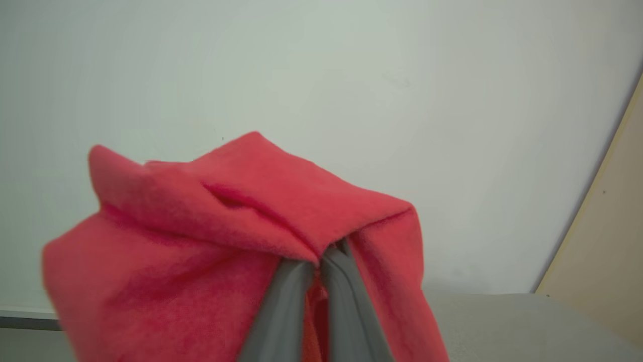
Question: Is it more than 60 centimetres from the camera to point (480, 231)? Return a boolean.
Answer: True

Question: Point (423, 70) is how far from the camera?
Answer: 65.9 centimetres.

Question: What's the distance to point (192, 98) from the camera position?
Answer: 55.7 centimetres.

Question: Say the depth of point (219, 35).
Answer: 54.2 centimetres.

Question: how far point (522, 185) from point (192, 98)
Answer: 103.0 centimetres.

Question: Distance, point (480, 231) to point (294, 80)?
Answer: 78.2 centimetres.

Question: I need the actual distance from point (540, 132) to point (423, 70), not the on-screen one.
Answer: 48.0 centimetres.

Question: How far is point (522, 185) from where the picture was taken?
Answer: 83.0 centimetres.

